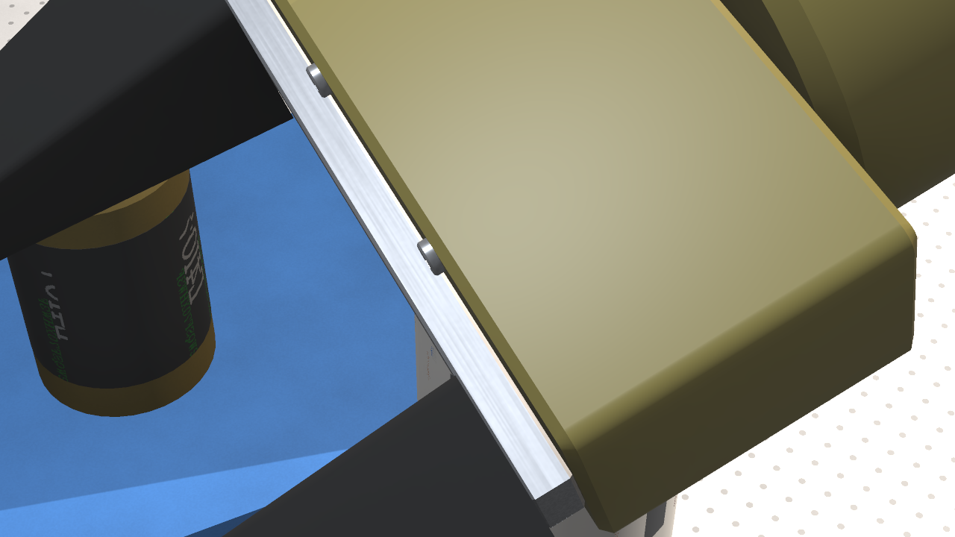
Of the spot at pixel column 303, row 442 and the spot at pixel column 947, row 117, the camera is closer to the spot at pixel column 947, row 117.
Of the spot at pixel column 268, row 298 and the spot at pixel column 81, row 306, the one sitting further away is the spot at pixel column 268, row 298.
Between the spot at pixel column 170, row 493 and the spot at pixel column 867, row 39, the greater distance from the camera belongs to the spot at pixel column 170, row 493.
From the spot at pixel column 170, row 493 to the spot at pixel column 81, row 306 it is 7.0 cm.
